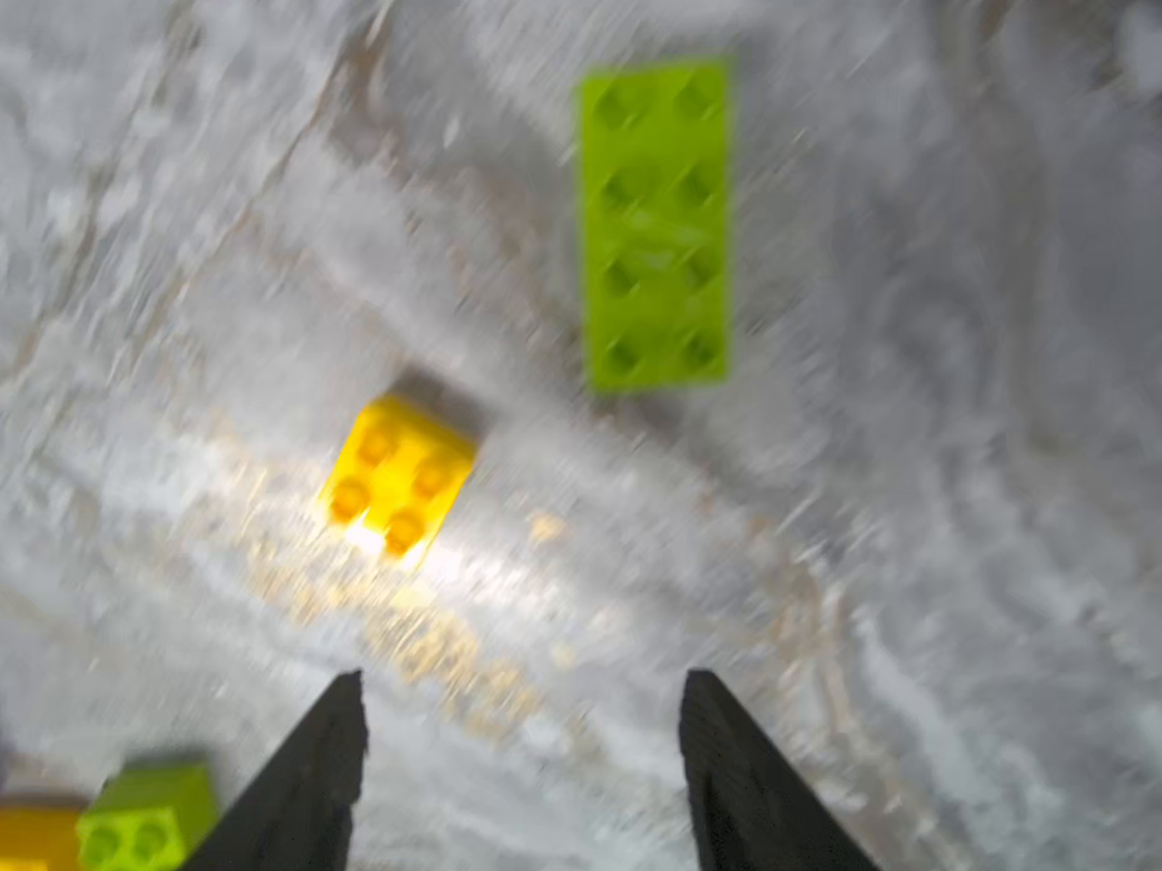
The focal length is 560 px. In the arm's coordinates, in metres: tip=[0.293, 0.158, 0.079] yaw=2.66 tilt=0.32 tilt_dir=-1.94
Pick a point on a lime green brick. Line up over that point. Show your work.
Lime green brick: pixel (655, 116)
Where the gripper would land: (541, 532)
Error right in the picture ≈ 0.027 m
Error up in the picture ≈ 0.106 m
Picture right, in the arm's axes = (cos(yaw), sin(yaw)) = (cos(2.66), sin(2.66)) = (-0.886, 0.463)
Picture up, in the arm's axes = (-sin(yaw), cos(yaw)) = (-0.463, -0.886)
Move = error right × picture right + error up × picture up = 0.027 × (-0.886, 0.463) + 0.106 × (-0.463, -0.886) = (-0.073, -0.081) m
Goal = tip + move = (0.293, 0.158) + (-0.073, -0.081) = (0.220, 0.077) m
Distance to move = √((-0.073)² + (-0.081)²) = 0.109 m
Lined up before the move (within 0.02 m)? 0.109 ≥ 0.02, so no
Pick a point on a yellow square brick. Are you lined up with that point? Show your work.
Yellow square brick: pixel (12, 854)
Where the gripper would land: (541, 532)
Error right in the picture ≈ -0.174 m
Error up in the picture ≈ -0.107 m
Picture right, in the arm's axes = (cos(yaw), sin(yaw)) = (cos(2.66), sin(2.66)) = (-0.886, 0.463)
Picture up, in the arm's axes = (-sin(yaw), cos(yaw)) = (-0.463, -0.886)
Move = error right × picture right + error up × picture up = -0.174 × (-0.886, 0.463) + (-0.107) × (-0.463, -0.886) = (0.204, 0.014) m
Goal = tip + move = (0.293, 0.158) + (0.204, 0.014) = (0.497, 0.172) m
Distance to move = √(0.204² + 0.014²) = 0.204 m
Lined up (within 0.02 m)? 0.204 ≥ 0.02, so no
